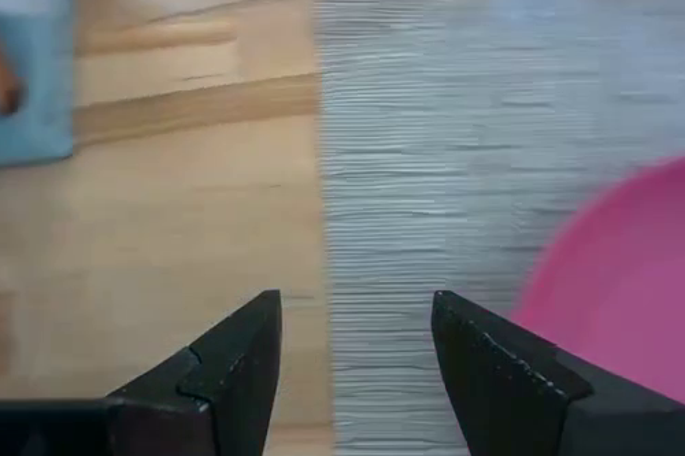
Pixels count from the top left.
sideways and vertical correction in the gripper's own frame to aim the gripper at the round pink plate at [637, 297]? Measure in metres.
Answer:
0.124 metres right; 0.034 metres down
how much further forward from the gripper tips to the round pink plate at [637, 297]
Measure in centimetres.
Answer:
~6.8 centimetres
